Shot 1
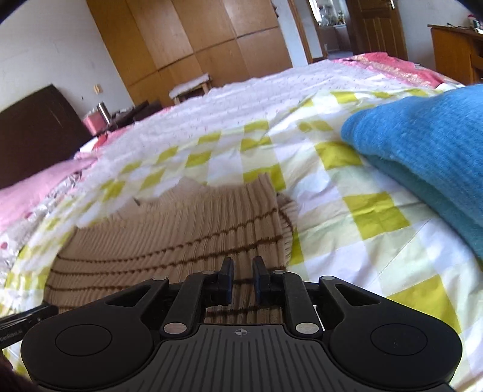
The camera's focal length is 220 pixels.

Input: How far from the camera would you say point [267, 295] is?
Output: Roughly 0.089 metres
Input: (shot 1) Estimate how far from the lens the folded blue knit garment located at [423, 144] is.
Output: Roughly 0.123 metres
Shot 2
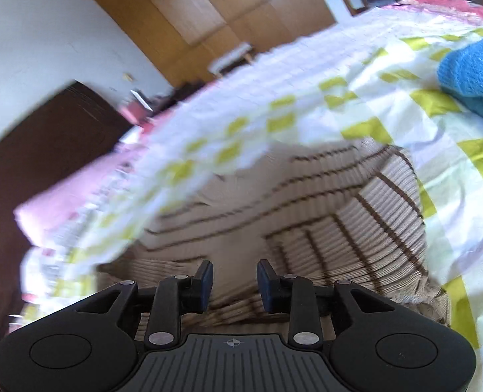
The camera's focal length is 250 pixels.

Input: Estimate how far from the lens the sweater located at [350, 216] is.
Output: Roughly 0.185 metres
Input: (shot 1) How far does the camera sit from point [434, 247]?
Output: Roughly 0.140 metres
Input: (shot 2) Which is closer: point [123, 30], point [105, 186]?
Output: Point [105, 186]
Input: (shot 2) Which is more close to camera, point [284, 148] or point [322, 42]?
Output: Point [284, 148]
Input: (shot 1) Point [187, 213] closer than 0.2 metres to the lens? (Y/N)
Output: N
